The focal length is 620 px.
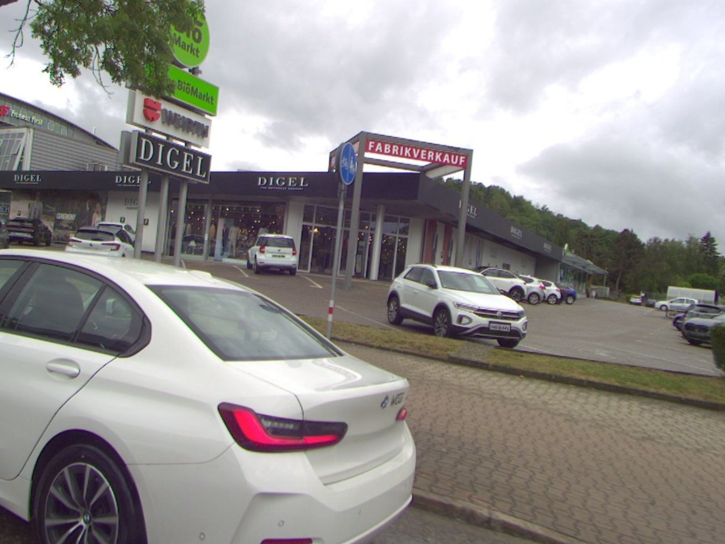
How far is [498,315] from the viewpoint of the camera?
42.1ft

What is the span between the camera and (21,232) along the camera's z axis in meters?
31.9

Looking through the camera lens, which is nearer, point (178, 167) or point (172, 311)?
point (172, 311)

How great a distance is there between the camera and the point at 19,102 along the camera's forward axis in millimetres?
73977

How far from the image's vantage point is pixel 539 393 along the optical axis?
9.56m

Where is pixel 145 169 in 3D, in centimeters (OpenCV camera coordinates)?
(-593, -270, 1635)

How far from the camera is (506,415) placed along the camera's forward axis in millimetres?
7709

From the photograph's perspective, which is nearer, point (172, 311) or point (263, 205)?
point (172, 311)

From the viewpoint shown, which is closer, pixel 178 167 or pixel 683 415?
pixel 683 415

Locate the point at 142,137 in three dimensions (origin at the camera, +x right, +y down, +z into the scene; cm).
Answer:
(-589, -345, 1595)

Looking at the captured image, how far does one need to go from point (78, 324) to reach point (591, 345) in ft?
51.9

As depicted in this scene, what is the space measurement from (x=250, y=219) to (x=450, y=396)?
32.1 meters

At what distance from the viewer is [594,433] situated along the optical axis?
748 cm

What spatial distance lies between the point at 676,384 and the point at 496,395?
13.5 ft

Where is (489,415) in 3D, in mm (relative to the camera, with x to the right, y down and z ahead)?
(1500, 1647, 7551)

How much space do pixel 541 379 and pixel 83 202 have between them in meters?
33.7

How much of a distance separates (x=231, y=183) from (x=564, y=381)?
2223cm

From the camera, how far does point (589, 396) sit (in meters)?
9.91

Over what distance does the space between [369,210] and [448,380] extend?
69.2 feet

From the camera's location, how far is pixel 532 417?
7784 millimetres

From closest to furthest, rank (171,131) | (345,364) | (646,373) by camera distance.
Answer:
1. (345,364)
2. (646,373)
3. (171,131)

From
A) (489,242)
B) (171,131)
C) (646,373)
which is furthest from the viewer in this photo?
(489,242)

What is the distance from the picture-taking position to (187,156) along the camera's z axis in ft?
57.5
